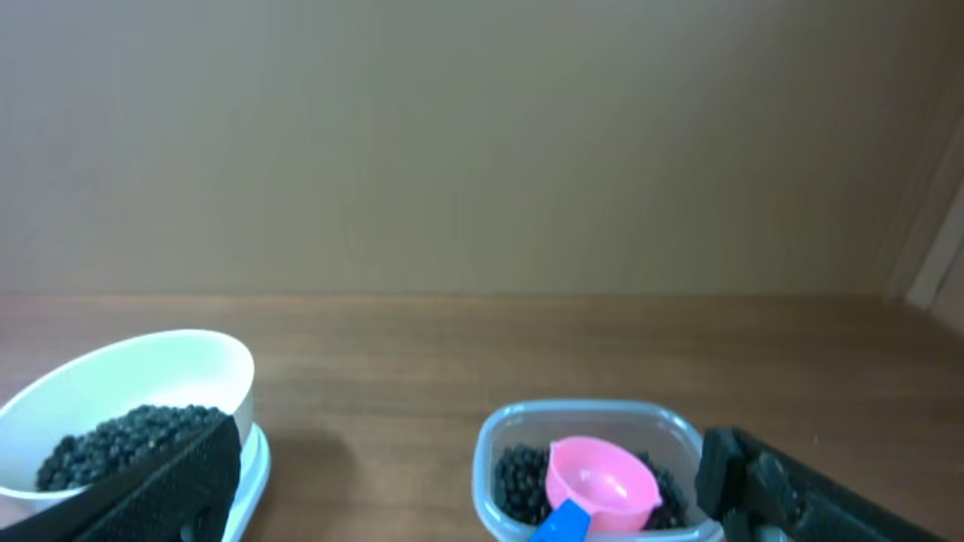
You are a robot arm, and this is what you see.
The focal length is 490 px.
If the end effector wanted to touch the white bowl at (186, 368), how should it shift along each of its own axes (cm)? 25.4 centimetres to the left, 18.1 centimetres down, 27.4 centimetres forward
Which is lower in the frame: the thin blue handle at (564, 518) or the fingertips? The thin blue handle at (564, 518)
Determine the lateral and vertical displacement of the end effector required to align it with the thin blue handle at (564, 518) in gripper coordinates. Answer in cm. 4.9 centimetres to the right, 17.4 centimetres down
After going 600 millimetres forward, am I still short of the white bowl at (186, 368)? No
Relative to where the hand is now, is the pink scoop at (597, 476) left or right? Right
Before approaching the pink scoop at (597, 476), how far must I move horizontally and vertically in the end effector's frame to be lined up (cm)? 8.6 centimetres to the right, 21.2 centimetres down
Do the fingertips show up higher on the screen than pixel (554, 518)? Yes
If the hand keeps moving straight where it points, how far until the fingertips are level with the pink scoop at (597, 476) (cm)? About 18.8 centimetres
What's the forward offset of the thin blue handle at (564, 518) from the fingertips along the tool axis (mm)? About 123 millimetres
